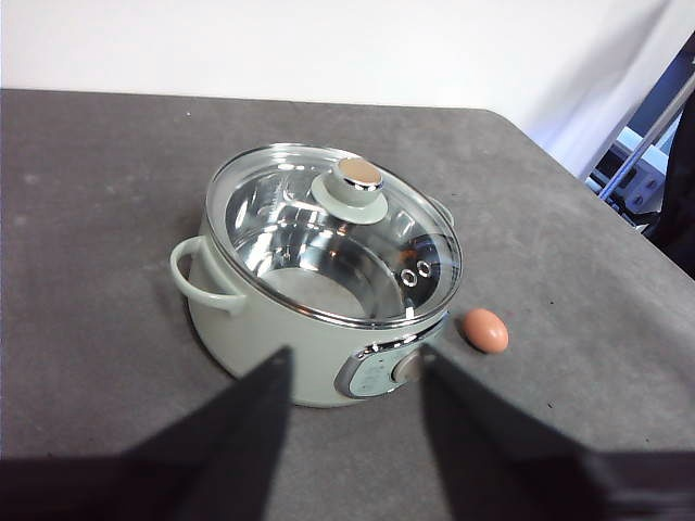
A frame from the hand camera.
Prompt: Figure out the length of the lid. I need it in cm.
Response: Estimated 23.0 cm.

Prompt: will need to grip the pot, how wide is it
I need it in cm.
Response: Looks like 21.3 cm.

Prompt: How far is the lid from where the picture was taken in cm?
Response: It's about 54.1 cm away.

